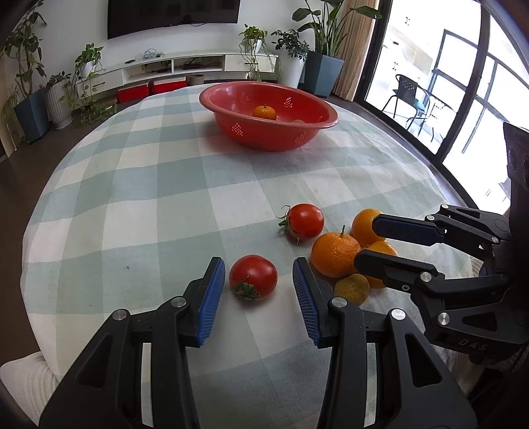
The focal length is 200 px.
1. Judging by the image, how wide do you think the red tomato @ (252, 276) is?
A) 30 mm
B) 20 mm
A) 30 mm
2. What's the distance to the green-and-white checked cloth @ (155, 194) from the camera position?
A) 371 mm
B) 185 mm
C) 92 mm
B) 185 mm
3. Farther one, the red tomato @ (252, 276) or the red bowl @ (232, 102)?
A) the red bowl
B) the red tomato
A) the red bowl
